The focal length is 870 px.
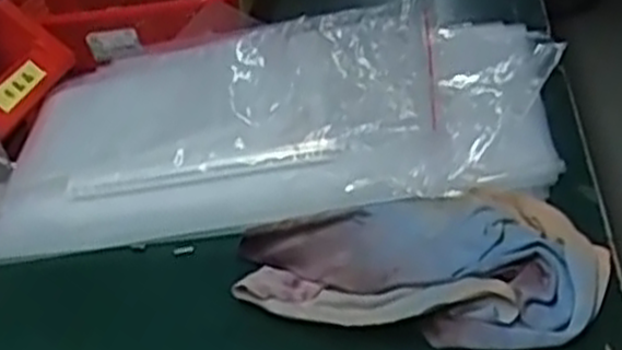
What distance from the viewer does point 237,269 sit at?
1.517 feet

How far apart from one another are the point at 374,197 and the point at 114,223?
15.6 centimetres

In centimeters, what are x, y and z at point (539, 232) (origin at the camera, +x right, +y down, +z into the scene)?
(11.2, 2.8, 42.0)

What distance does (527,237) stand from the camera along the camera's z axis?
1.366 feet

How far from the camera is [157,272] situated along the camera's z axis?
0.479 m

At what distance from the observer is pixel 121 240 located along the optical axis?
1.656 feet

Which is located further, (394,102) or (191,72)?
(191,72)

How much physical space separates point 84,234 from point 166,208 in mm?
50

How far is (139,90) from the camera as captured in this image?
23.12 inches

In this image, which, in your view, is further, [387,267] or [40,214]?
[40,214]

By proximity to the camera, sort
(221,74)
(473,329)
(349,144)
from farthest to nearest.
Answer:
(221,74), (349,144), (473,329)

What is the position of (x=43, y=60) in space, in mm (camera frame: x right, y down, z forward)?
(-196, -84, 649)

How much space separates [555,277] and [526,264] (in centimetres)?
1.6

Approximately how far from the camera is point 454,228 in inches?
16.86

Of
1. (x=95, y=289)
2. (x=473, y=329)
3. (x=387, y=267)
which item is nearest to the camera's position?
(x=473, y=329)

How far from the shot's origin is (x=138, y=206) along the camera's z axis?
518 millimetres

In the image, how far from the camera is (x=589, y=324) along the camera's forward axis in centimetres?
37.5

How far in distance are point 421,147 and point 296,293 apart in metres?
0.123

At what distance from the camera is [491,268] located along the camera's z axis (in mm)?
406

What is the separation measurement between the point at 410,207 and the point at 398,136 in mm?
66

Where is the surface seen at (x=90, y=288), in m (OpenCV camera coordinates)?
(-0.117, 0.060, 0.472)

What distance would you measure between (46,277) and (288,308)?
147 mm

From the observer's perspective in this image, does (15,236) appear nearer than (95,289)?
No
